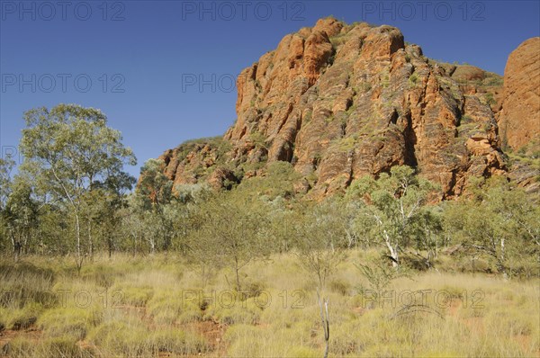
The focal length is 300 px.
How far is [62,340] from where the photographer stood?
5.48m

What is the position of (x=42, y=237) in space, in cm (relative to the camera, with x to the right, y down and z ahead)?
(-2411, 616, 3209)

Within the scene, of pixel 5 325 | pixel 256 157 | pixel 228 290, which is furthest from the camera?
pixel 256 157

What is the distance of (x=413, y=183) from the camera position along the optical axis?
25.5 metres

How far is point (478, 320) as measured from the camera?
786 centimetres

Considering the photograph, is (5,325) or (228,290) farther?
(228,290)

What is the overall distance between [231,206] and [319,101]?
6571cm

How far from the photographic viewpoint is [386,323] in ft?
22.6

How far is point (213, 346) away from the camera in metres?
6.24

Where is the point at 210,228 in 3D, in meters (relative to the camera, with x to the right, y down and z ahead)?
(-2.48, 2.03, 12.54)

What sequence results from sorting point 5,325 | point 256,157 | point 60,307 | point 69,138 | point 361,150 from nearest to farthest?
point 5,325, point 60,307, point 69,138, point 361,150, point 256,157

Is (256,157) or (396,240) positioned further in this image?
(256,157)

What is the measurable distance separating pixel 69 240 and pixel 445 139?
5525cm

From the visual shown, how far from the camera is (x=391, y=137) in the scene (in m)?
51.7

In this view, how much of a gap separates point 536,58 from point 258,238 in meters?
100

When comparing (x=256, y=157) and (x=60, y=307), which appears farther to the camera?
(x=256, y=157)

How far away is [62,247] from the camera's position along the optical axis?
28906 mm

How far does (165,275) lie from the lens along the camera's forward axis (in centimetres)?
1241

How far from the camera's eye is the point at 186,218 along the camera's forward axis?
30.9m

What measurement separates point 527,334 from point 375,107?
190ft

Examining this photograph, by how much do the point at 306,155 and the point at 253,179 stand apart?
42.4 feet

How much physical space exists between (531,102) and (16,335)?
332 feet

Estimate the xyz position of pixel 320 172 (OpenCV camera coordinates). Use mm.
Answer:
(9172, -1218, 54562)
